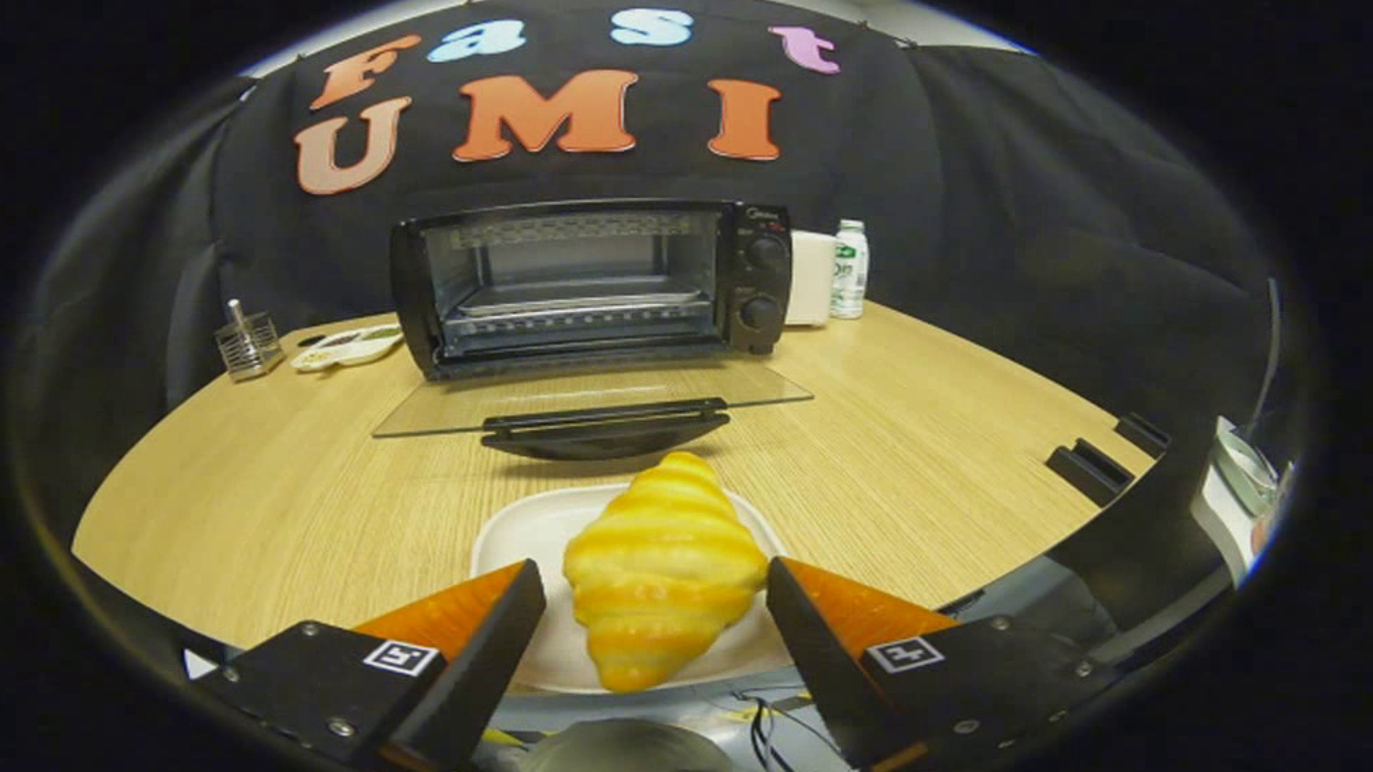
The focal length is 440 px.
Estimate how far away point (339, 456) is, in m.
0.282
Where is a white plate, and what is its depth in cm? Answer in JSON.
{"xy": [518, 540], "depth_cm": 21.1}
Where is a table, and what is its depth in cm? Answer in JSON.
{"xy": [322, 480], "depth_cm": 25.2}
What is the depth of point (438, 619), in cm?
9.9
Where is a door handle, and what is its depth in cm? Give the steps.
Position in the image: (605, 428)
Opposite edges: (484, 445), (727, 423)
Apparent size = sqrt((727 - 484)^2 + (445 - 423)^2) = 244 px
Real size ≈ 15.0 cm
Distance = focal length * real size / apparent size = 440 * 15.0 / 244 = 27.0 cm
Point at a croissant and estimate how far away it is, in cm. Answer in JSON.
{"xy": [664, 569], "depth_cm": 12.8}
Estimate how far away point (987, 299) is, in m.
0.885
